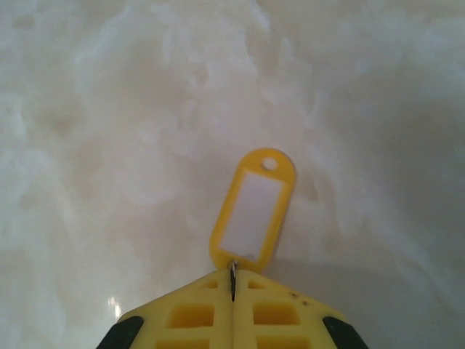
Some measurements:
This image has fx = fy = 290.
I need the length of the yellow tag at (245, 232). -> The span of the yellow tag at (245, 232) along its longest direction is 4.3 centimetres.
Do you know how wide the yellow tag at (245, 232) is? -> Width-wise, the yellow tag at (245, 232) comes in at 2.2 centimetres.
Tell me the distance from the viewpoint to the yellow tag at (245, 232). -> The depth of the yellow tag at (245, 232) is 10.2 centimetres.
